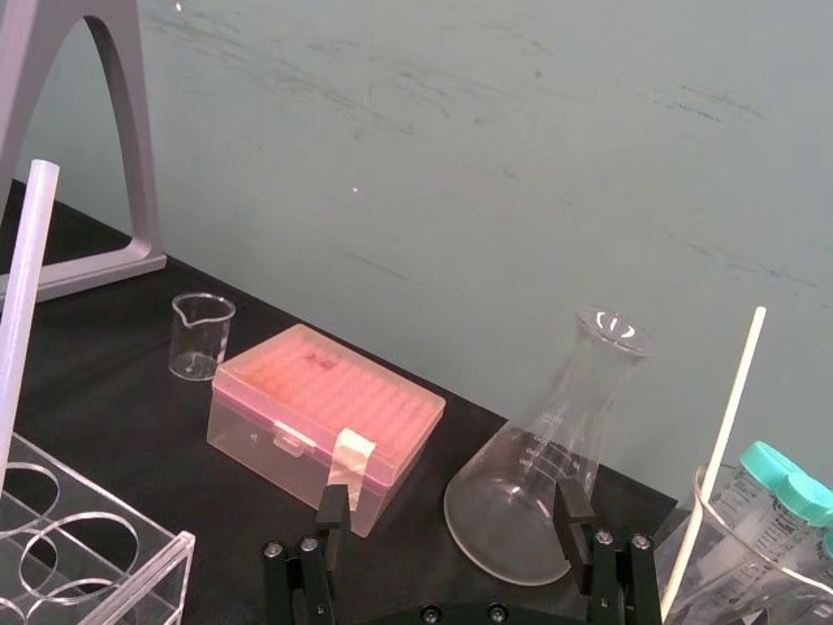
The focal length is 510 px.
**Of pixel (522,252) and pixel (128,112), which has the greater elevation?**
pixel (128,112)

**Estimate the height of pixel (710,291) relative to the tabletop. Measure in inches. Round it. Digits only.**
5

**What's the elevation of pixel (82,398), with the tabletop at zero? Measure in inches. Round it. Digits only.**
0

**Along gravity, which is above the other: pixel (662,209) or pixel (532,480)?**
pixel (662,209)

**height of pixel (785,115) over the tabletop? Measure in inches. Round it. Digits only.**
12

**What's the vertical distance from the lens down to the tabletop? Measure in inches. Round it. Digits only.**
9

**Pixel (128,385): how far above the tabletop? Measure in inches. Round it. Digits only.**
0

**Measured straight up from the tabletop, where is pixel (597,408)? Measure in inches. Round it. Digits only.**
4

